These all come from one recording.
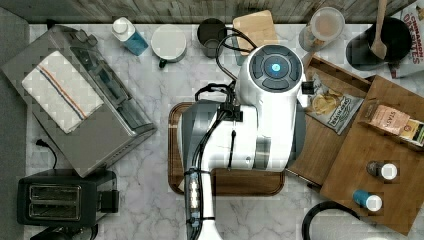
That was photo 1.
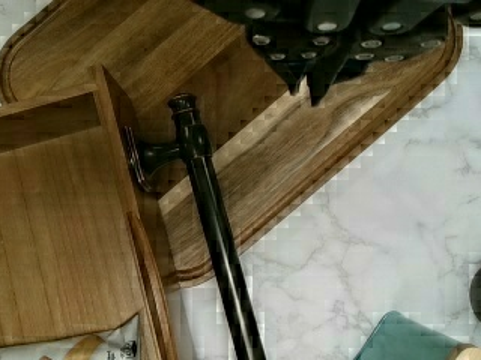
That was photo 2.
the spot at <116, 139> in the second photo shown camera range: 33.7 cm
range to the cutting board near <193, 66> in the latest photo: 45.6 cm
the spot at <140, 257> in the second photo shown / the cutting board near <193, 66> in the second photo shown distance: 20.8 cm
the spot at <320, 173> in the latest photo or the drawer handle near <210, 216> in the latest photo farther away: The spot at <320, 173> in the latest photo
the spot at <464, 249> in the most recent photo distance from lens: 44.1 cm
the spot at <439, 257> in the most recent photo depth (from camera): 44.1 cm
